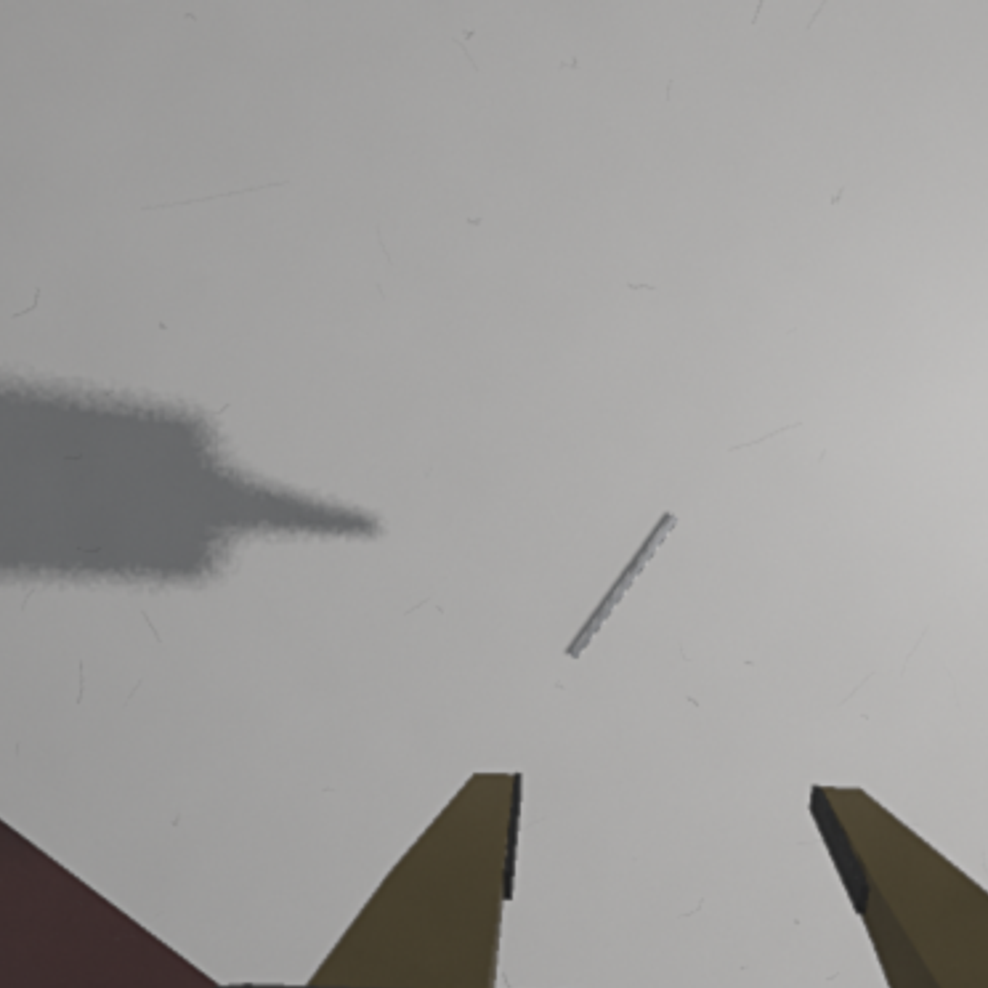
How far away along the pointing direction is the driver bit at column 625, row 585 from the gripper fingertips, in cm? About 11.2 centimetres along the axis.
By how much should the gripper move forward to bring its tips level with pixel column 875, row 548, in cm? Around 11.7 centimetres forward.
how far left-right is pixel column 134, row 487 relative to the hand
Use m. Around 0.139 metres left.
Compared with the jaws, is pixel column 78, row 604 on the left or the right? Hmm, left.
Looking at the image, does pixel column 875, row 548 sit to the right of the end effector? yes
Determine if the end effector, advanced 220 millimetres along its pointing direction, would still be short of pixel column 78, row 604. no
